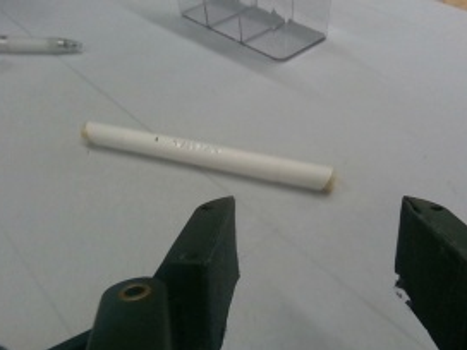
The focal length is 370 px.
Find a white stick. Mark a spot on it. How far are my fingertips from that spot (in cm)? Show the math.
Where the fingertips would meet: pixel (313, 234), depth ≈ 11.2 cm
White stick: pixel (210, 155), depth ≈ 19.8 cm
Forward = object depth − fingertip depth = 19.8 − 11.2 = 8.6 cm
Right of the fingertips ≈ -4.8 cm
Down from the fingertips ≈ -3.5 cm
Distance = √(forward² + right² + down²) = √(8.6² + (-4.8)² + (-3.5)²) = 10.5 cm
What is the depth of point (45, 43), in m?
0.286
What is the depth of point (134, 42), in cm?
30.0
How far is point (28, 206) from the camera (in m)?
0.187
